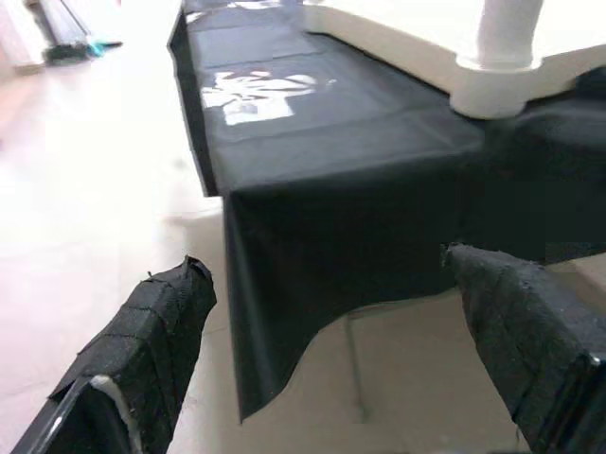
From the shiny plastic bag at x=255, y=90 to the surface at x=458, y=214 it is 204 millimetres.
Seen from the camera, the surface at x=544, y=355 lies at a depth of 67 millimetres.
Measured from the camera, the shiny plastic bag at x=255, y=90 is 340 millimetres away.
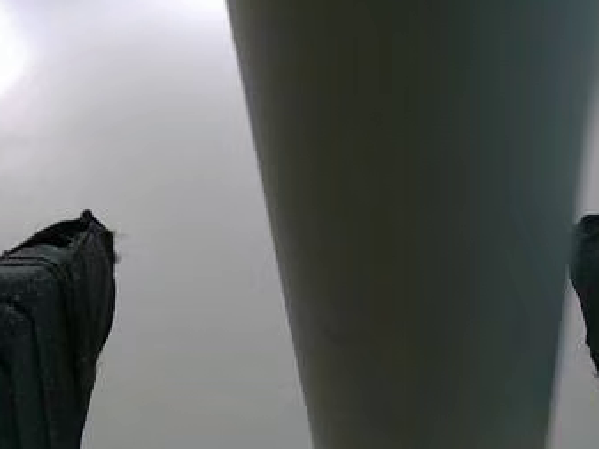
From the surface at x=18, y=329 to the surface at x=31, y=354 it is 3 millimetres.
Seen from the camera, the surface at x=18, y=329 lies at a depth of 73 millimetres.
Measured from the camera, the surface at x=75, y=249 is 91 millimetres away.
